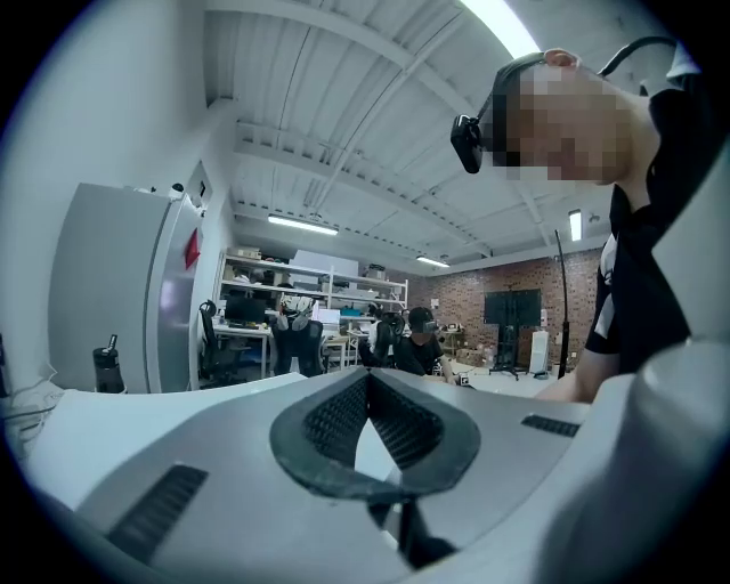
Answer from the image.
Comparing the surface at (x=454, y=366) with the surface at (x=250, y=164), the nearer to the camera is the surface at (x=250, y=164).
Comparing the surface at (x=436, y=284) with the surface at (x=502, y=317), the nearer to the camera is the surface at (x=502, y=317).
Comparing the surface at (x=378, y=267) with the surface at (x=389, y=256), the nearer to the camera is the surface at (x=378, y=267).
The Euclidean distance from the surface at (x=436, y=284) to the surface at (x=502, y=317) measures 2.43 m.
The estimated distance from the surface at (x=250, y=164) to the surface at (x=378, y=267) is 3.05 m.
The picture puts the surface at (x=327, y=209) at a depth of 2.95 m.
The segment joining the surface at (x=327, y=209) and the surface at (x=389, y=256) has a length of 2.13 m.
